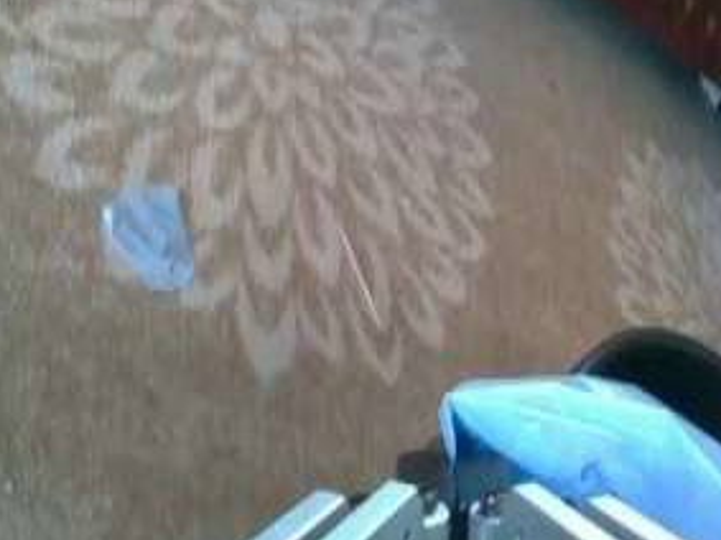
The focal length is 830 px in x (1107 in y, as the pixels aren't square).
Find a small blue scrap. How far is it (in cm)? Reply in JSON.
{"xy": [146, 233], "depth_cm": 49.7}
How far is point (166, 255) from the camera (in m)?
0.50
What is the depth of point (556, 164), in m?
0.82
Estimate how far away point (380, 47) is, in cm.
72.2
